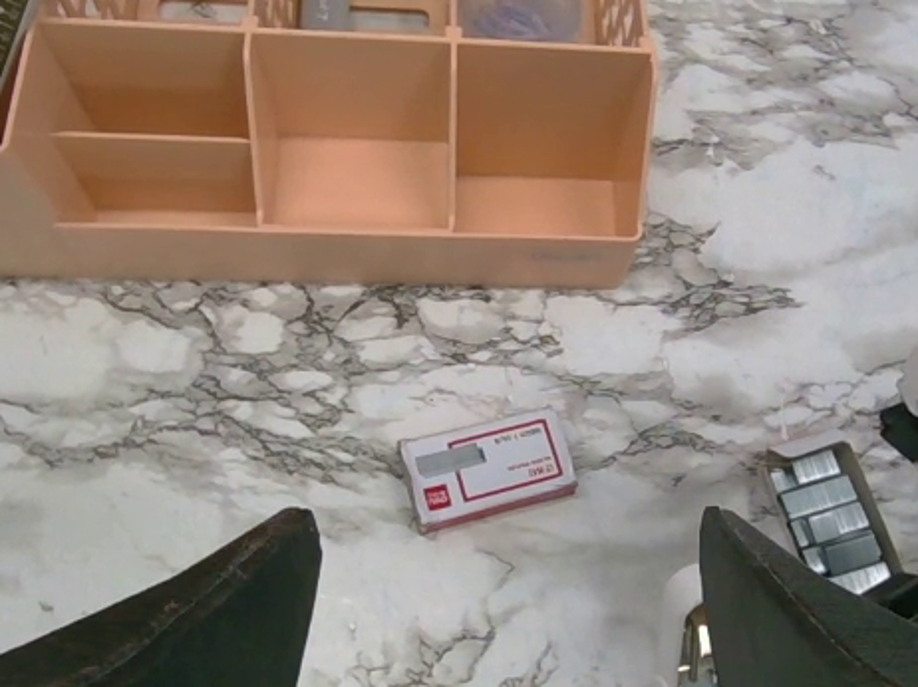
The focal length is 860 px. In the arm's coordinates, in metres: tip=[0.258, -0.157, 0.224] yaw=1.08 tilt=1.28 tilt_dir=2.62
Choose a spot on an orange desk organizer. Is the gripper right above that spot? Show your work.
Orange desk organizer: pixel (227, 145)
Spot straight below the gripper: (460, 673)
Error right in the picture ≈ -0.104 m
Error up in the picture ≈ 0.199 m
Picture right, in the arm's axes = (cos(yaw), sin(yaw)) = (cos(1.08), sin(1.08)) = (0.471, 0.882)
Picture up, in the arm's axes = (-sin(yaw), cos(yaw)) = (-0.882, 0.471)
Move = error right × picture right + error up × picture up = -0.104 × (0.471, 0.882) + 0.199 × (-0.882, 0.471) = (-0.225, 0.002) m
Goal = tip + move = (0.258, -0.157) + (-0.225, 0.002) = (0.033, -0.155) m
Length of the move = √((-0.225)² + 0.002²) = 0.225 m
Lined up (within 0.02 m)? 0.225 ≥ 0.02, so no
